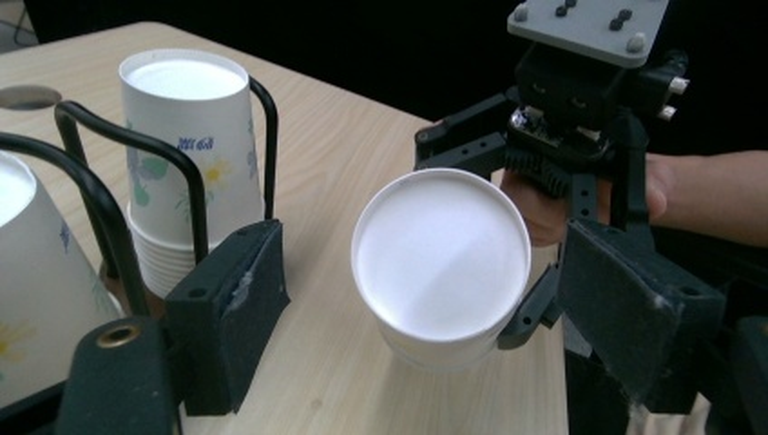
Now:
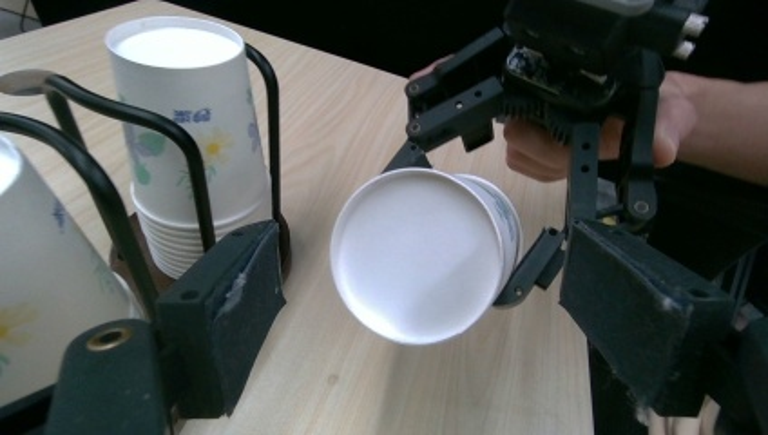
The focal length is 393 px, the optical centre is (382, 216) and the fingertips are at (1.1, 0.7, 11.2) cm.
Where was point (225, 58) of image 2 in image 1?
[231, 92]
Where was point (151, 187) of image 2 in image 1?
[149, 209]
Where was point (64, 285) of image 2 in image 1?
[63, 303]
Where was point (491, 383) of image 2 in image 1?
[472, 412]
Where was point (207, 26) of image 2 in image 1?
[215, 59]
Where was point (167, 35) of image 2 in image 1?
[177, 67]
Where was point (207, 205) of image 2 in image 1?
[203, 228]
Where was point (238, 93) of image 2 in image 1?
[240, 123]
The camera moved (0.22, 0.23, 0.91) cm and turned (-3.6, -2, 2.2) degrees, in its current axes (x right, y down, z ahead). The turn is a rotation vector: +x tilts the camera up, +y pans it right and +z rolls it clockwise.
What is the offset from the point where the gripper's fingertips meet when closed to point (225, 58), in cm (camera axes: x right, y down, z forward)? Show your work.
Match in image 1: (231, 92)
Lens distortion: small
With the camera's turn undone = (231, 92) rotated by (3.6, 2, -2.2) degrees = (238, 72)
Parallax in y = 72 - 58 = 14 px
Pixels from centre = 72 - 216 = -144 px
Depth = (focal length * move down - pixels from centre * move ahead) / parallax = (393 * 0.23 - (-144) * 0.91) / 14 = (90.39 - (-131.04)) / 14 = 221.43 / 14 = 15.8 cm
Right of the camera = (x - centre x) * depth / focal length = (225 - 382) * 15.8 / 393 = -6.3 cm
Down from the camera = (y - centre y) * depth / focal length = (58 - 216) * 15.8 / 393 = -6.4 cm
Offset = (right, down, depth) - fingertips = (-6.3, -6.4, 15.8) - (1.1, 0.7, 11.2) = (-7.4, -7.1, 4.6) cm
Between the fingers? no
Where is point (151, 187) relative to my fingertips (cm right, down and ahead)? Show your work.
Match in image 1: (149, 209)
Lens distortion: small
With the camera's turn undone = (149, 209) rotated by (3.6, 2, -2.2) degrees = (166, 193)
Parallax in x = 166 - 151 = 15 px
Pixels from centre = 166 - 382 = -216 px
Depth = (focal length * move right - pixels from centre * move ahead) / parallax = (393 * 0.22 - (-216) * 0.91) / 15 = (86.46 - (-196.56)) / 15 = 283.02 / 15 = 18.9 cm
Right of the camera = (x - centre x) * depth / focal length = (151 - 382) * 18.9 / 393 = -11.1 cm
Down from the camera = (y - centre y) * depth / focal length = (187 - 216) * 18.9 / 393 = -1.4 cm
Offset = (right, down, depth) - fingertips = (-11.1, -1.4, 18.9) - (1.1, 0.7, 11.2) = (-12.2, -2.1, 7.7) cm
Between the fingers? no
